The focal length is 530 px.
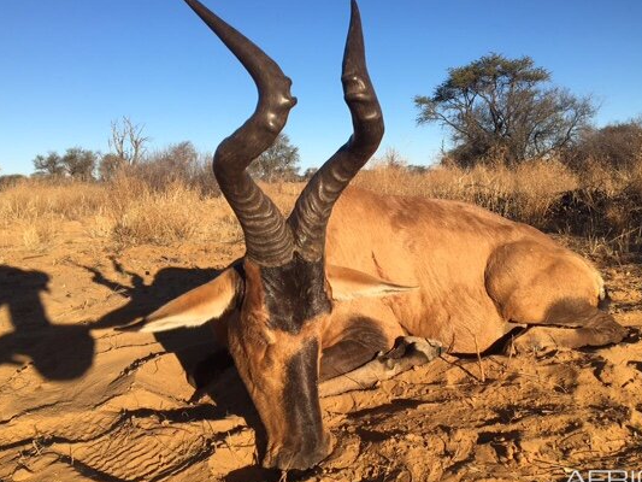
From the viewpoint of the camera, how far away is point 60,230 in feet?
38.5

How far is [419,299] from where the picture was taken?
503cm

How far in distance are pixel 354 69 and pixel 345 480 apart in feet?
7.02

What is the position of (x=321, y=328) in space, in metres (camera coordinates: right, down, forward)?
(0.00, 0.56, 3.39)

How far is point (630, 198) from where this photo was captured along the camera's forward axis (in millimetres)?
10433

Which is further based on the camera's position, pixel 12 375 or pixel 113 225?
pixel 113 225

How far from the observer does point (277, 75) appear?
2.70 metres

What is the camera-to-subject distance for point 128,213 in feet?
36.3

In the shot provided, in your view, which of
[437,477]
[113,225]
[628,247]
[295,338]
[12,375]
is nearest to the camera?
[437,477]

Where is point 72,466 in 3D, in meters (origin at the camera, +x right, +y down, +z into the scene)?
(-1.42, 1.29, 3.11)

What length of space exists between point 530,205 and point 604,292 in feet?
20.3

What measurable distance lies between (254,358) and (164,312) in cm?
64

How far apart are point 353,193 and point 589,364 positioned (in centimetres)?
252

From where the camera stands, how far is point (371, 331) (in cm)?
452

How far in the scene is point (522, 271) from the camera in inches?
197

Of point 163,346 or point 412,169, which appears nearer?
point 163,346

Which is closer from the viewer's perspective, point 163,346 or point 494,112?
point 163,346

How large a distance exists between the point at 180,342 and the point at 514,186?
9.87 meters

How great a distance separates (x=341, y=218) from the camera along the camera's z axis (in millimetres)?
4837

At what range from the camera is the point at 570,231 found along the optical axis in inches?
401

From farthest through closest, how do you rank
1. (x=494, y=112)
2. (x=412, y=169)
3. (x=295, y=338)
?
(x=494, y=112)
(x=412, y=169)
(x=295, y=338)

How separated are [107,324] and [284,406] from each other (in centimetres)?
352

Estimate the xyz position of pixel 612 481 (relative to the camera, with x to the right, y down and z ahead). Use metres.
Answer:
(1.42, 1.17, 2.55)
